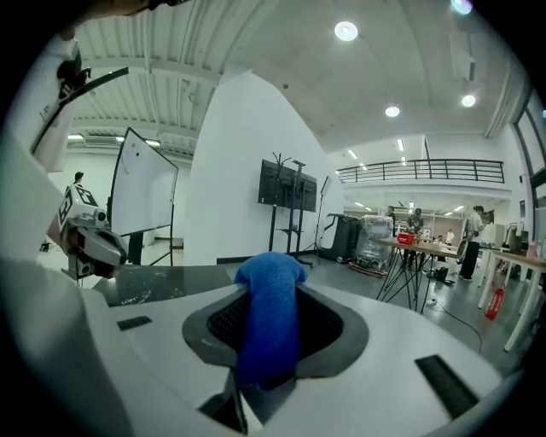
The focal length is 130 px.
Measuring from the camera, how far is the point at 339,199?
11.933ft

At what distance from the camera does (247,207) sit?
2017 mm

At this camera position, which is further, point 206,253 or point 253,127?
point 253,127

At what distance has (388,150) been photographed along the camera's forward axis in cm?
477.8

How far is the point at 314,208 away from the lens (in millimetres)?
2415

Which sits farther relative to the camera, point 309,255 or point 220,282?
point 309,255

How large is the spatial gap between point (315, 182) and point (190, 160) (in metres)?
3.79

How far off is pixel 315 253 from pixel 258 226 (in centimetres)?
168.9

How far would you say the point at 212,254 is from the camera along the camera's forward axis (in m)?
0.91

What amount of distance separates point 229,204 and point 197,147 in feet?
3.68

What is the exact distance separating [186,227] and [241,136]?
1.72 metres

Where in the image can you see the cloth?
(269,321)

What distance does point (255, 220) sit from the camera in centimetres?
212.2

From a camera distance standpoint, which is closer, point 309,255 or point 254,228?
point 254,228

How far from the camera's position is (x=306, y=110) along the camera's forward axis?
432.6 cm

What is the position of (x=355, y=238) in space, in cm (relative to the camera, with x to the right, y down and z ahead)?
(182.2, 40.8, 267.4)

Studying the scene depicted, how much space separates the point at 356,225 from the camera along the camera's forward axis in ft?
8.73

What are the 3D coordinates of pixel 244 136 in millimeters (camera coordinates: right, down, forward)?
(-498, -1336, 1821)
